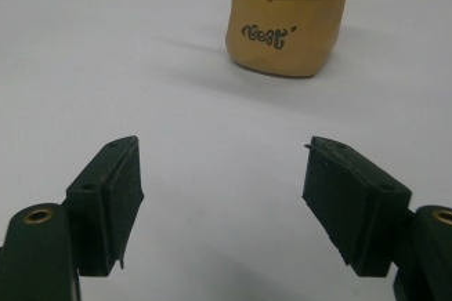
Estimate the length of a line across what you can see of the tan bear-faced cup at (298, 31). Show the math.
Physical size ≈ 7.5 cm
Edge pixels: (228, 31), (337, 31)
Size in the image = 337 − 228 = 109 px
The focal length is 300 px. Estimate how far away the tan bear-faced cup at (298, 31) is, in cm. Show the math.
Depth = focal length × physical size ÷ size in the image = 300 × 7.5 ÷ 109 = 20.6 cm
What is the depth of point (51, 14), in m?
0.377
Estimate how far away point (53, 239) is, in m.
0.062
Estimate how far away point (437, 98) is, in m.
0.188
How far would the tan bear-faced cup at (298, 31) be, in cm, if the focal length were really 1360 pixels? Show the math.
Depth = focal length × physical size ÷ size in the image = 1360 × 7.5 ÷ 109 = 93.6 cm
